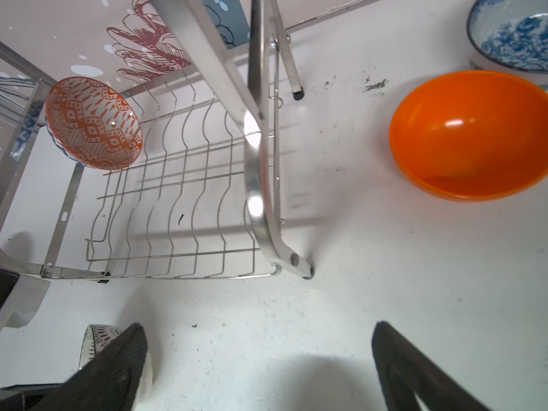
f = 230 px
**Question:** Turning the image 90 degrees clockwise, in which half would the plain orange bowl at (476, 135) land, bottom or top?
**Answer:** Bottom

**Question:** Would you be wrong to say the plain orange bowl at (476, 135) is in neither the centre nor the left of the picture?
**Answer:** No

